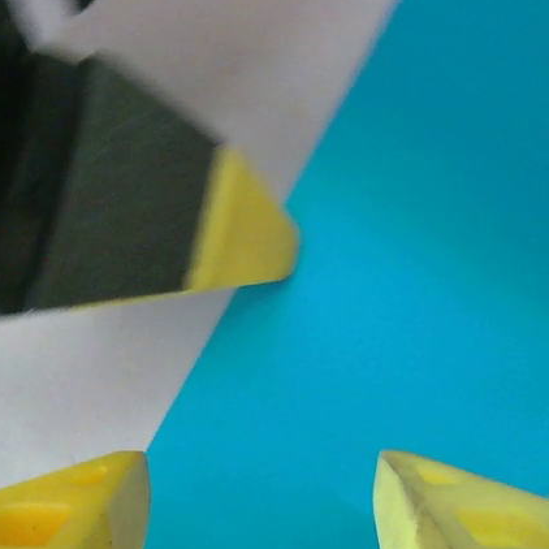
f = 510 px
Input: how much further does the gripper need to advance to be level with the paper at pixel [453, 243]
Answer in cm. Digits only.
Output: 7.5
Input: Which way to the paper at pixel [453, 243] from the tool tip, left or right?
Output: right
